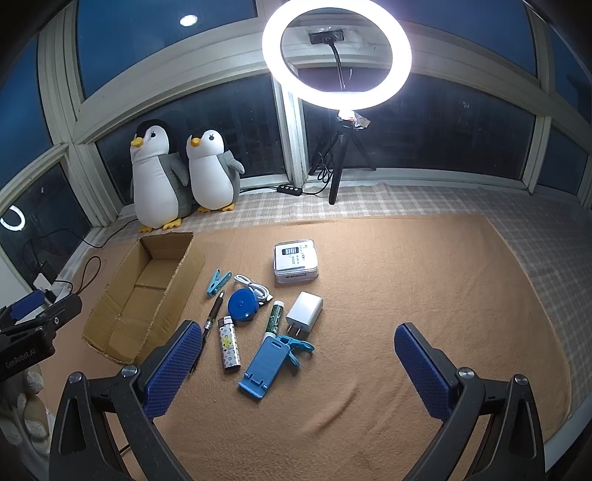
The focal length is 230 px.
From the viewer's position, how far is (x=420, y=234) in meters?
0.41

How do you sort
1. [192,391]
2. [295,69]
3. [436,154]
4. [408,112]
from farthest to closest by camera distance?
[436,154], [408,112], [295,69], [192,391]

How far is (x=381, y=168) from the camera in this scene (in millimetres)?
584

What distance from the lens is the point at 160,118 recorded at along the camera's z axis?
18.64 inches

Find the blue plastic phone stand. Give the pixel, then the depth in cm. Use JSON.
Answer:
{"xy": [263, 366], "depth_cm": 26.2}

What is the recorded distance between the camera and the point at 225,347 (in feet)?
0.94

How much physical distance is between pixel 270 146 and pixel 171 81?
32.7 cm

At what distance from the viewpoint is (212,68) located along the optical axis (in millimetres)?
351

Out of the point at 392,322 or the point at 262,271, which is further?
the point at 262,271

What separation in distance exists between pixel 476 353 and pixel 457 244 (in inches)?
9.22

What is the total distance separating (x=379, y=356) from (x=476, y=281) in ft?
0.76

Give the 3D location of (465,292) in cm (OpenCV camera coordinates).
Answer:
(28.1, 6.0, 30.3)

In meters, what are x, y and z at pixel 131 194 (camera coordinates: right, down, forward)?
(-0.487, -0.184, 0.523)

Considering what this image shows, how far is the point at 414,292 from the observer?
1.060 feet

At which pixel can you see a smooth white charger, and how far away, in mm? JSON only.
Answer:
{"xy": [305, 311], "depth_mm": 302}

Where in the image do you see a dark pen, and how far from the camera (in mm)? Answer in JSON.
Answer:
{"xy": [211, 315], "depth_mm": 328}

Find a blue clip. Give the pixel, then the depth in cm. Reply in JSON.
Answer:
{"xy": [217, 283], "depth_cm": 36.9}

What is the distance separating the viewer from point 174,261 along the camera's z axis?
0.43 meters

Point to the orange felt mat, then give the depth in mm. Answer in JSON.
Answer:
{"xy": [425, 281], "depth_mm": 333}

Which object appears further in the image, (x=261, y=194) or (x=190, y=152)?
(x=261, y=194)

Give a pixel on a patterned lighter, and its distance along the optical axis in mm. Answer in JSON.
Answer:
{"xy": [229, 346], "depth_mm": 287}

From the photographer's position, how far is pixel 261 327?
0.32 meters

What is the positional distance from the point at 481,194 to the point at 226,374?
777 mm
